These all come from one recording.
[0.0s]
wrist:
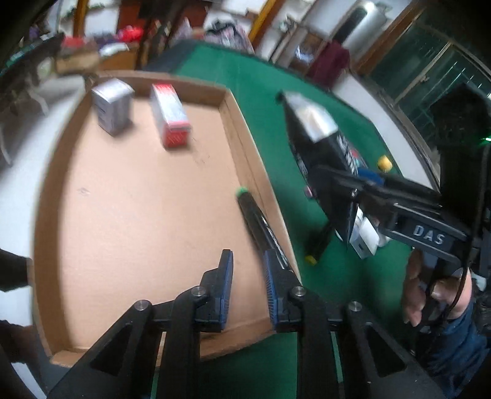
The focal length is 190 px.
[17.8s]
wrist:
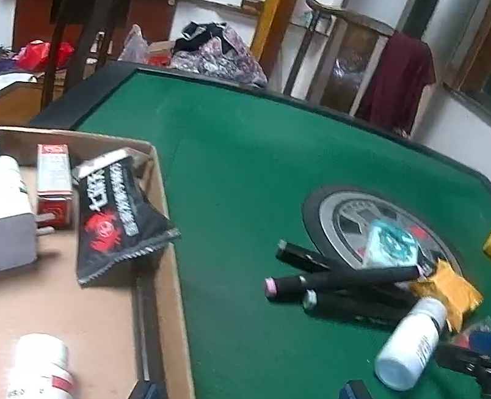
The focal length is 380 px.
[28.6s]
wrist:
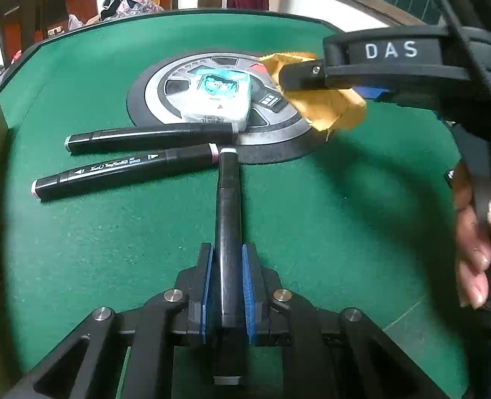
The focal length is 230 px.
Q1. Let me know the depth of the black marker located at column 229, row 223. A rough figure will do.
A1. 13 centimeters from the camera.

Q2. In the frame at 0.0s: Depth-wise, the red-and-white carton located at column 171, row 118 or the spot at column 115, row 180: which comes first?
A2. The closer one is the spot at column 115, row 180.

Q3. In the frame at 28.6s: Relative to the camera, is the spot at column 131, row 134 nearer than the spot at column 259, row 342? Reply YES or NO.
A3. NO

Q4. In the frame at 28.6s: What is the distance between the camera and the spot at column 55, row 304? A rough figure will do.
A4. Looks like 10 centimeters.

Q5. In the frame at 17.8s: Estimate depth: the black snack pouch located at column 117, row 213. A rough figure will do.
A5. Depth: 24 centimeters.

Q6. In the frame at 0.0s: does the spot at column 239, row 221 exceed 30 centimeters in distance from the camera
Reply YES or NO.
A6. NO

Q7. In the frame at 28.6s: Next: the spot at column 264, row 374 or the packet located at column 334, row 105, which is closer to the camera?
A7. Closer: the spot at column 264, row 374

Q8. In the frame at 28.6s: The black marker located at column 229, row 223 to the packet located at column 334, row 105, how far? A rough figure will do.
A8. Somewhere around 10 centimeters.

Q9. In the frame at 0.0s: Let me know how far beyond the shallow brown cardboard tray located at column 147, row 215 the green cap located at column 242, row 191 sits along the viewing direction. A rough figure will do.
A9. It's 5 centimeters deeper.

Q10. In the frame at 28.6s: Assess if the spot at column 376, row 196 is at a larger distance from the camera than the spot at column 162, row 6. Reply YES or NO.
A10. NO

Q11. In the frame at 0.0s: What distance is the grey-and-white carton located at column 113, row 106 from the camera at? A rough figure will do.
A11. It's roughly 12 centimeters from the lens.

